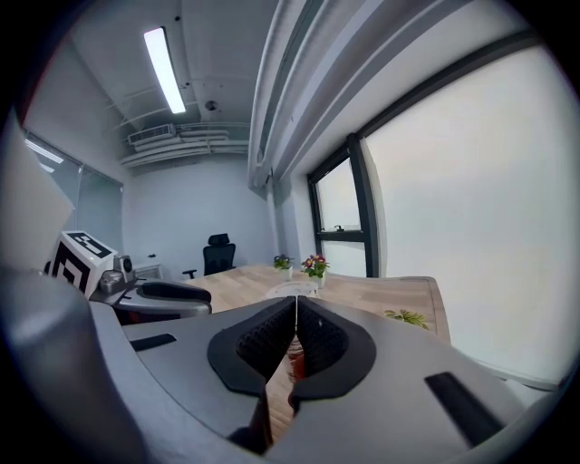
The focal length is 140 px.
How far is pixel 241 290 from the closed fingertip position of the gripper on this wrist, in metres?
0.69

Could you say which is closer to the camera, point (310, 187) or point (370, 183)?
point (370, 183)

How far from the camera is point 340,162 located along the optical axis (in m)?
1.28

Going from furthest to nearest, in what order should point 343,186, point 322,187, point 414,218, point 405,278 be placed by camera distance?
1. point 322,187
2. point 343,186
3. point 414,218
4. point 405,278

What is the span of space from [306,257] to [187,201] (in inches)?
97.56

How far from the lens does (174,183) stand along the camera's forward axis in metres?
2.13

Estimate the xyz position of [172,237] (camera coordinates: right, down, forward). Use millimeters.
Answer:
(-2337, 142, 2082)

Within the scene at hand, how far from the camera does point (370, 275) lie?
102.6 cm

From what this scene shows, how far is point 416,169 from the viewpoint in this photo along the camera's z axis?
0.66m

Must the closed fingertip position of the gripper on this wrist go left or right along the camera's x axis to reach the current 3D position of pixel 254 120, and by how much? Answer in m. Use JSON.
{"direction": "left", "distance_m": 0.359}

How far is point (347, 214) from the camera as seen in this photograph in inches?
53.59

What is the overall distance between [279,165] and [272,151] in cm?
46.7

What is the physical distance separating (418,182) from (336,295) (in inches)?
33.19

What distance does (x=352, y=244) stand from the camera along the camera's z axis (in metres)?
1.31

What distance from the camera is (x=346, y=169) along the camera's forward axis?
4.084 ft

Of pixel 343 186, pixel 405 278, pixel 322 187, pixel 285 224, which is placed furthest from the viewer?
pixel 285 224

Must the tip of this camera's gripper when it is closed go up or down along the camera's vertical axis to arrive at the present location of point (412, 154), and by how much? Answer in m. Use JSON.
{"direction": "up", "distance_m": 0.541}

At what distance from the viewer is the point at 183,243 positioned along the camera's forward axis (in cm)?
216.2

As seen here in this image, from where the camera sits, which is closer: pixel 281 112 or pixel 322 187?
pixel 281 112

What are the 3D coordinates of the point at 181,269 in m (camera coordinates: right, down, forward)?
(-2.166, 0.745, 2.106)

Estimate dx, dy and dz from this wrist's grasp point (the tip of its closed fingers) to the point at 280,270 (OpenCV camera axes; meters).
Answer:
(-0.080, 0.176, 0.653)

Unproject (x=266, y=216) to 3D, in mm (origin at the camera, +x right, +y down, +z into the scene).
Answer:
(-599, -296, 2788)

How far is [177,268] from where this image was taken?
2.07 metres

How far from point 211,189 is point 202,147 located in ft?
2.85

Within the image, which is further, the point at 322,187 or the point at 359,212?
the point at 322,187

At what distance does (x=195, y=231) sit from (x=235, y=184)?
47.89 inches

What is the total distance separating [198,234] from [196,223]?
0.22 meters
